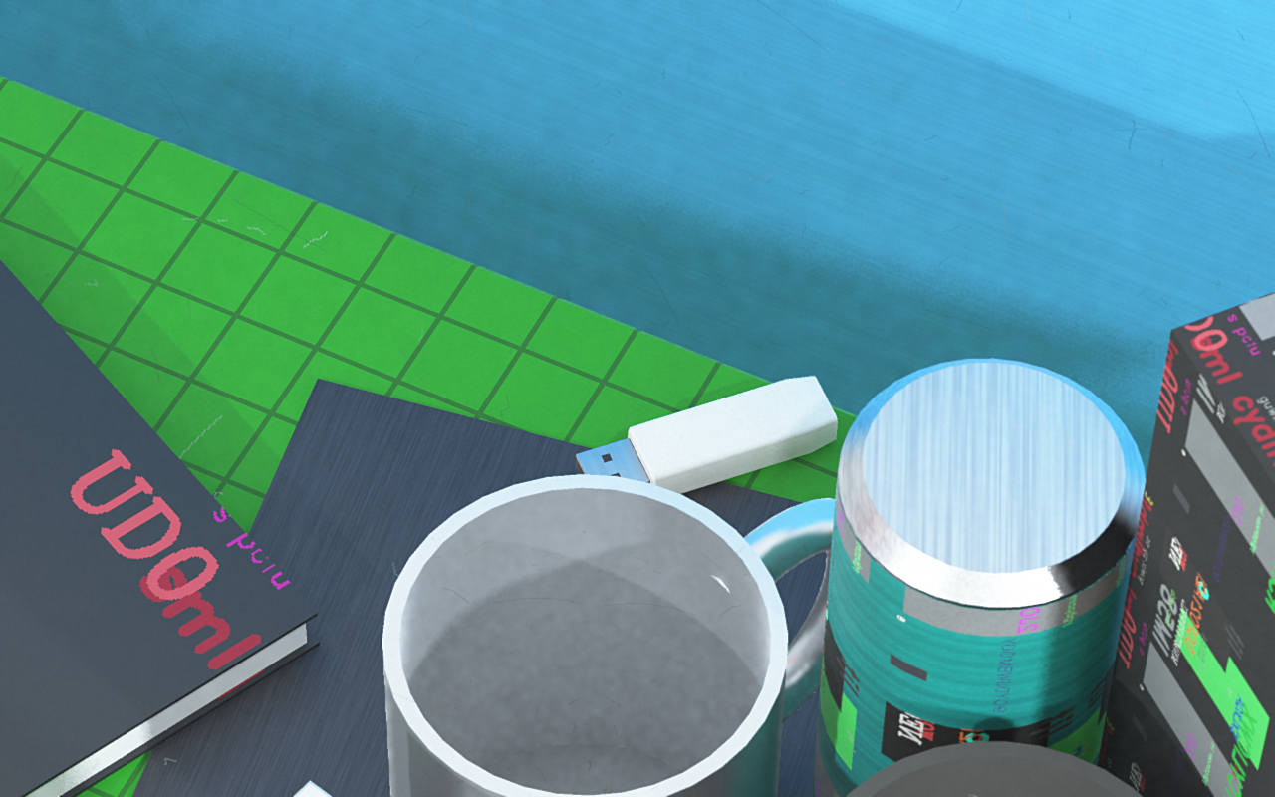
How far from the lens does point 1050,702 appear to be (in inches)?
31.84

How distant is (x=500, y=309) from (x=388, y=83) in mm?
301

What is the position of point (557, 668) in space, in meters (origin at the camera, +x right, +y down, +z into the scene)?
(-0.015, 0.052, 0.891)

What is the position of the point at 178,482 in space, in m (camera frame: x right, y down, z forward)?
(-0.093, 0.017, 0.941)

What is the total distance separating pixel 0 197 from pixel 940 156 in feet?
0.939

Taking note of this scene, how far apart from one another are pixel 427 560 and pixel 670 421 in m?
0.130

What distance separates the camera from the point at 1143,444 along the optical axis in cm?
123.9

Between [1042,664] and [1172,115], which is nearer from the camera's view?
[1042,664]

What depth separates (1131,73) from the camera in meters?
1.132

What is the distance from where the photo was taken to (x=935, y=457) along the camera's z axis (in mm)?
795

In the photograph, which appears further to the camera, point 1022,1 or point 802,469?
point 1022,1

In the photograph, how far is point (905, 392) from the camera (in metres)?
0.803

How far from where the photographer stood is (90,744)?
35.54 inches

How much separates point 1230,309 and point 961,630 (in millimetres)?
80

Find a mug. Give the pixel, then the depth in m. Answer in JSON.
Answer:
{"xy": [599, 646], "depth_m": 0.886}

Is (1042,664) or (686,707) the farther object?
(686,707)

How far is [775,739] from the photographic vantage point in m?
0.830

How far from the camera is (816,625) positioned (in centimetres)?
89.3
